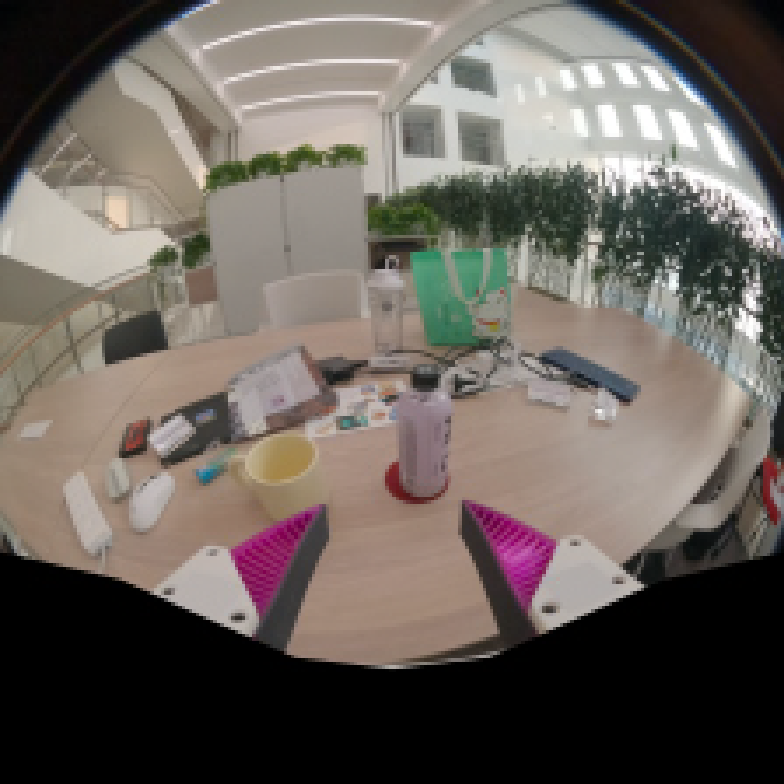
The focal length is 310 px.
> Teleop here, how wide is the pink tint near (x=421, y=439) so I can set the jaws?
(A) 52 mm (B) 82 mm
A
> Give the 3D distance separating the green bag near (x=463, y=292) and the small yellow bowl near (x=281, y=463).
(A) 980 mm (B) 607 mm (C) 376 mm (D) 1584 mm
B
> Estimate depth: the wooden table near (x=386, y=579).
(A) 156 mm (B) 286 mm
B
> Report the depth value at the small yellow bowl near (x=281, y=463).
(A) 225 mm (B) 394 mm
B
